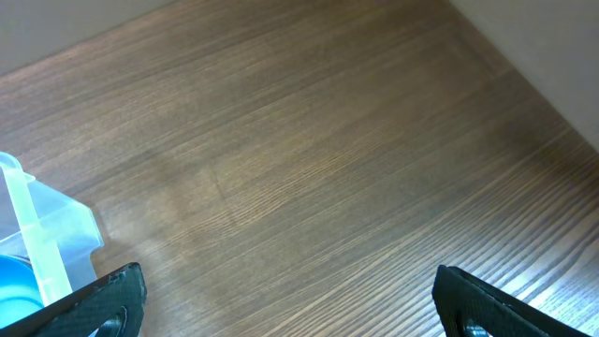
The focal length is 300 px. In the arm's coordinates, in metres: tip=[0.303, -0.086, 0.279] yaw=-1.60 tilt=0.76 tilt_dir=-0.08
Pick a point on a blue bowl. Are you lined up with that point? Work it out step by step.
Blue bowl: at (21, 302)
Going straight down, the gripper lands at: (286, 274)
Error right in the picture ≈ -0.266 m
Error up in the picture ≈ -0.029 m
Picture right, in the arm's axes = (cos(yaw), sin(yaw)) = (cos(-1.60), sin(-1.60)) = (-0.029, -1.000)
Picture up, in the arm's axes = (-sin(yaw), cos(yaw)) = (1.000, -0.029)
Move = error right · picture right + error up · picture up = -0.266 · (-0.029, -1.000) + (-0.029) · (1.000, -0.029) = (-0.021, 0.267) m
New position = tip + move = (0.303, -0.086) + (-0.021, 0.267) = (0.282, 0.181) m
Distance to move = √((-0.021)² + 0.267²) = 0.268 m
Lined up (within 0.02 m)? 0.268 ≥ 0.02, so no
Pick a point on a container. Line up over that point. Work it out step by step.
Container: at (52, 219)
Going straight down, the gripper lands at: (286, 274)
Error right in the picture ≈ -0.234 m
Error up in the picture ≈ 0.049 m
Picture right, in the arm's axes = (cos(yaw), sin(yaw)) = (cos(-1.60), sin(-1.60)) = (-0.029, -1.000)
Picture up, in the arm's axes = (-sin(yaw), cos(yaw)) = (1.000, -0.029)
Move = error right · picture right + error up · picture up = -0.234 · (-0.029, -1.000) + 0.049 · (1.000, -0.029) = (0.056, 0.233) m
New position = tip + move = (0.303, -0.086) + (0.056, 0.233) = (0.359, 0.147) m
Distance to move = √(0.056² + 0.233²) = 0.240 m
Lined up before the move (within 0.02 m)? 0.240 ≥ 0.02, so no
